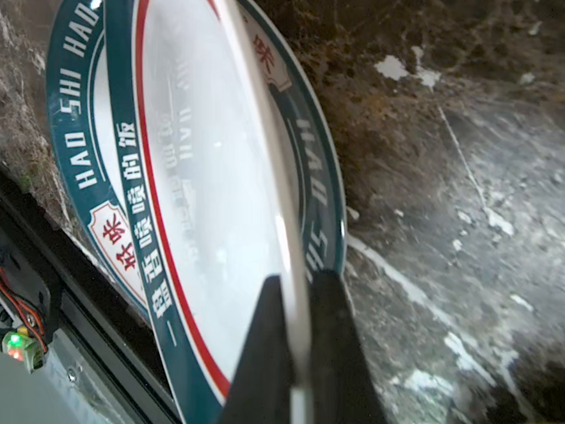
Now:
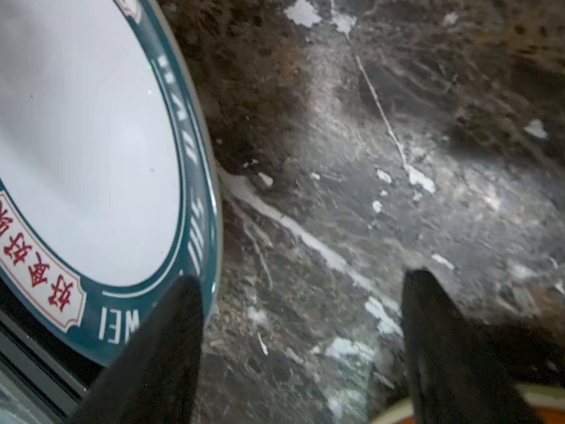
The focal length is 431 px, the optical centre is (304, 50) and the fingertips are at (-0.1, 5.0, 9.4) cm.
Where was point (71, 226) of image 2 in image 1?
[182, 239]
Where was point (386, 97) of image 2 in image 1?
[466, 144]
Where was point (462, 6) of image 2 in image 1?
[538, 68]
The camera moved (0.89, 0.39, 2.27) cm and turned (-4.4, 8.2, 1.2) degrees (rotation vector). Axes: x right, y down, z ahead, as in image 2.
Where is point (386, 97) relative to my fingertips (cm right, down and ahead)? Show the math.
In image 1: (466, 144)
Lens distortion: small
With the camera's turn undone = (466, 144) rotated by (4.4, -8.2, -1.2) degrees = (399, 104)
Disparity in x = 399 - 386 = 13 px
Pixels from centre = 399 - 304 = 95 px
Depth = (focal length * move right - pixels from centre * move ahead) / disparity = (431 * 0.89 - 95 * 2.27) / 13 = (383.59 - 215.65) / 13 = 167.94 / 13 = 12.9 cm
Right of the camera = (x - centre x) * depth / focal length = (386 - 304) * 12.9 / 431 = 2.5 cm
Down from the camera = (y - centre y) * depth / focal length = (97 - 50) * 12.9 / 431 = 1.4 cm
From the fingertips = (right, down, depth) - fingertips = (2.5, 1.4, 12.9) - (-0.1, 5.0, 9.4) = (2.6, -3.6, 3.5) cm
Is that point where the fingertips would close? no
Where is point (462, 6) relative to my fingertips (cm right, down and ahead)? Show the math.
In image 1: (538, 68)
Lens distortion: small, but non-square pixels can throw off triangulation
Estimated depth ≈ 10.8 cm
Right of the camera = (x - centre x) * depth / focal length = (462 - 304) * 10.8 / 431 = 4.0 cm
Down from the camera = (y - centre y) * depth / focal length = (6 - 50) * 10.8 / 431 = -1.1 cm
From the fingertips = (right, down, depth) - fingertips = (4.0, -1.1, 10.8) - (-0.1, 5.0, 9.4) = (4.1, -6.1, 1.4) cm
Is that point where the fingertips would close? no
